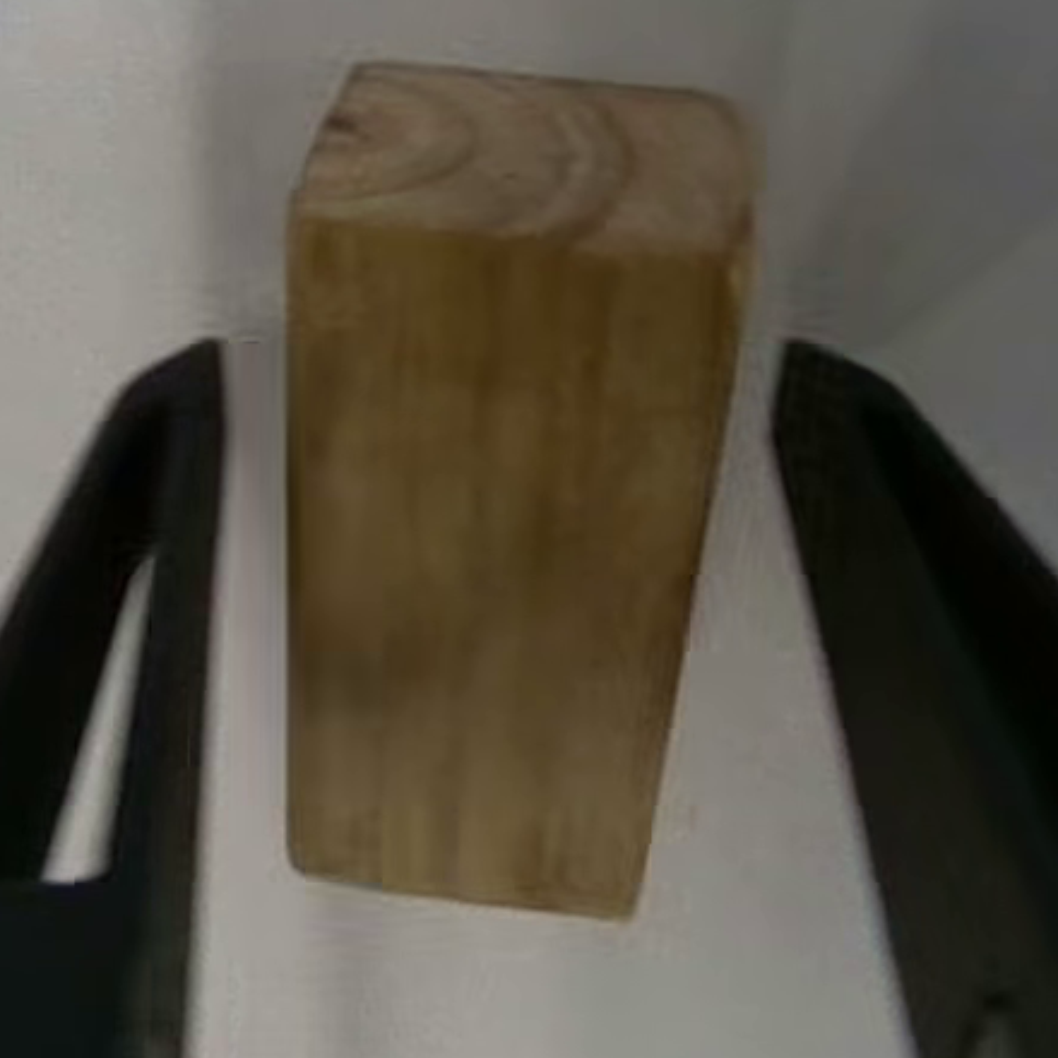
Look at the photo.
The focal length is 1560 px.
With the gripper opened to 2 centimetres, will the arched building block fit between the fingers? nope
Could you tell me how long the arched building block is in the real world (cm)? 6.9
